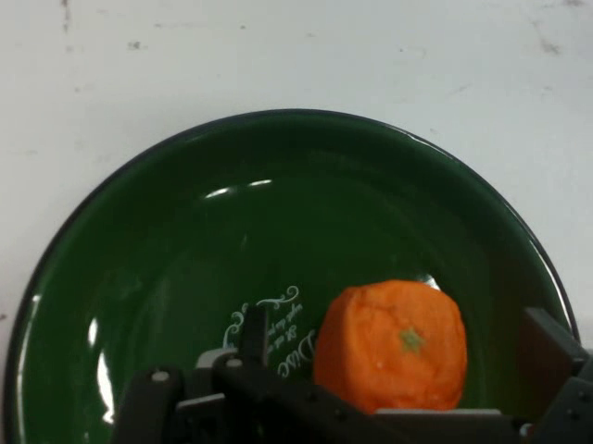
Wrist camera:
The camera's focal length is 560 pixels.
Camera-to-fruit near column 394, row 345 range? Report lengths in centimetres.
approximately 20.3 cm
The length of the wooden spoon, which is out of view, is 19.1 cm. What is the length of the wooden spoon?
19.1 cm
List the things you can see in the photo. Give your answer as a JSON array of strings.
["dark green plate or bowl with white lettering", "orange rounded item with a greenish mark", "black gripper", "scuffed white surface"]
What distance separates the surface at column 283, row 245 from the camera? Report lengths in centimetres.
approximately 26.1 cm
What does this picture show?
A robot gripper is reaching over a dark green plate or bowl with white lettering that holds an orange, rounded item with a greenish star-shaped mark, on a scuffed white surface.
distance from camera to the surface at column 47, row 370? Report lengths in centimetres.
approximately 21.1 cm
